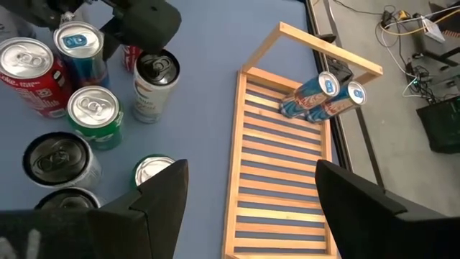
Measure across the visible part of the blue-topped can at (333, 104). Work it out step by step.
Physical size ≈ 13.9 cm
Endpoints: (306, 118), (363, 89)
Size in the image = √((363 − 306)² + (118 − 89)²) = 64 px
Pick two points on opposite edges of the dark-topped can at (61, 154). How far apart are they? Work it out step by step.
Physical size ≈ 5.4 cm
Endpoints: (61, 188), (62, 132)
Size in the image = √((62 − 61)² + (188 − 132)²) = 56 px
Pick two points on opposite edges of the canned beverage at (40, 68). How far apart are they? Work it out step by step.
Physical size ≈ 6.1 cm
Endpoints: (18, 93), (53, 55)
Size in the image = √((53 − 18)² + (93 − 55)²) = 52 px
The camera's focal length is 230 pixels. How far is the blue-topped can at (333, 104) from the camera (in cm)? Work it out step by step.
Distance = focal length × physical size / size in the image = 230 × 13.9 / 64 = 50.0 cm
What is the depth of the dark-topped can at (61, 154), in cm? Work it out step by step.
Distance = focal length × physical size / size in the image = 230 × 5.4 / 56 = 22.2 cm
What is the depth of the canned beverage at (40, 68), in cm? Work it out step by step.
Distance = focal length × physical size / size in the image = 230 × 6.1 / 52 = 27.0 cm
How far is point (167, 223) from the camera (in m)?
0.079
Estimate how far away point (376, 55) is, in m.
2.292
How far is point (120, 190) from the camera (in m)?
0.369
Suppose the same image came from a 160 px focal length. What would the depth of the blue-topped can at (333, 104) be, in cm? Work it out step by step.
Distance = focal length × physical size / size in the image = 160 × 13.9 / 64 = 34.8 cm
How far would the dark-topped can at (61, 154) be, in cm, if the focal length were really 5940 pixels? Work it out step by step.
Distance = focal length × physical size / size in the image = 5940 × 5.4 / 56 = 572.8 cm
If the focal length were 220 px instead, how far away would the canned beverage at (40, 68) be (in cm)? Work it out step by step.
Distance = focal length × physical size / size in the image = 220 × 6.1 / 52 = 25.8 cm
